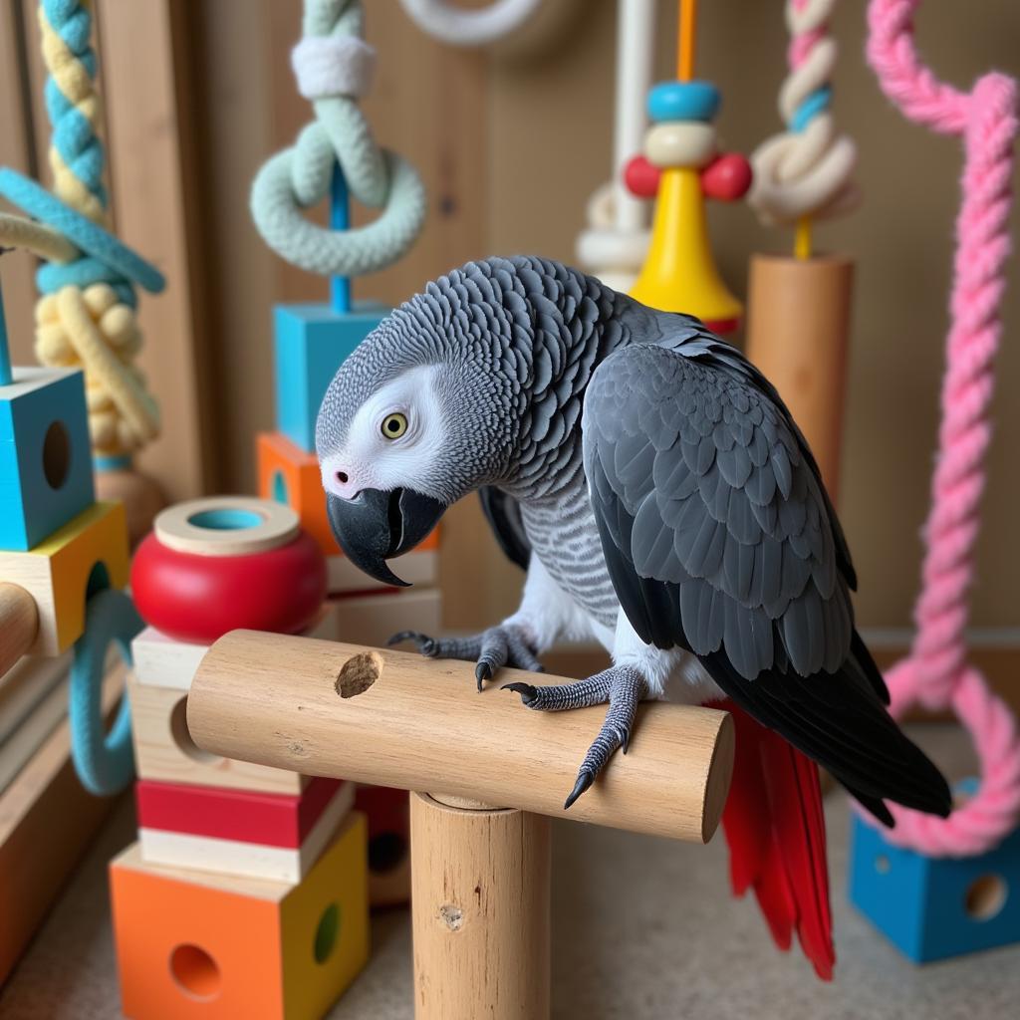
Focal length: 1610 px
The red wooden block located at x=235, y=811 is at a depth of 73.2 cm.
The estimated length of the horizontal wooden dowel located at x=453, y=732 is 20.0 cm.
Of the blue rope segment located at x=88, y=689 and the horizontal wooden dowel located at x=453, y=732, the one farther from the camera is the blue rope segment.
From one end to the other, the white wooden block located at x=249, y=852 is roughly 8.6 cm.
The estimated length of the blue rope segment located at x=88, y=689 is 9.4 cm.
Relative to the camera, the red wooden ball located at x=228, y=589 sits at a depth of 69.0 cm.
